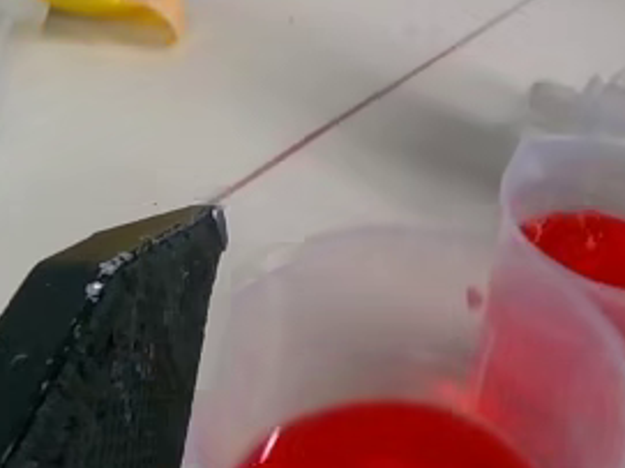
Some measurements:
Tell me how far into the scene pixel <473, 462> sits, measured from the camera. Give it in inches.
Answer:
approx. 9 inches
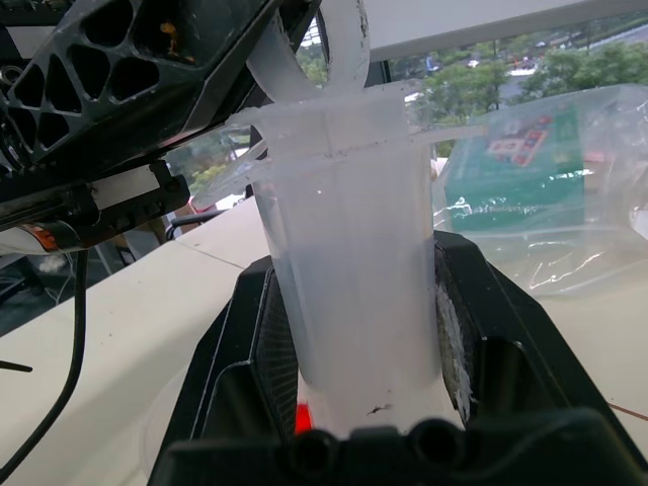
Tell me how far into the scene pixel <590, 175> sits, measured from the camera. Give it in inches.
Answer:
approx. 13 inches
